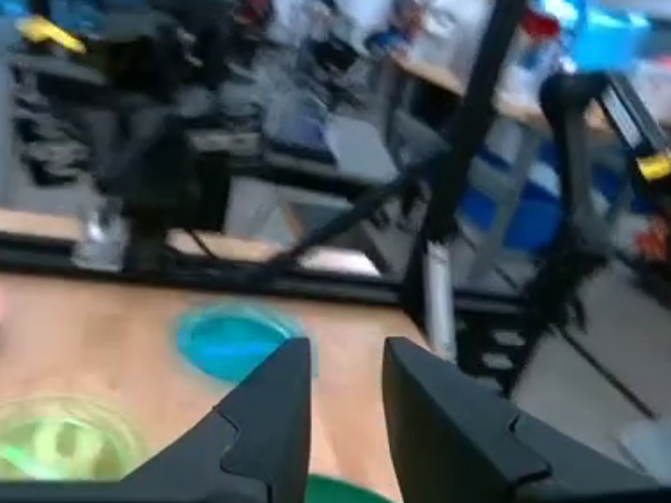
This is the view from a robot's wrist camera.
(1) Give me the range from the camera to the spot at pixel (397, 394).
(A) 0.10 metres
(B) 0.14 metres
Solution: A
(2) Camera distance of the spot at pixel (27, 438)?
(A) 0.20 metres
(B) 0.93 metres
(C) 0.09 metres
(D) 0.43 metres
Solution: D
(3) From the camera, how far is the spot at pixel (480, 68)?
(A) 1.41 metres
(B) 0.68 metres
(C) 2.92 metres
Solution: B
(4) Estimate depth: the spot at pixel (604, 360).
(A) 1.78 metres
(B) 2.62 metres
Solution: B
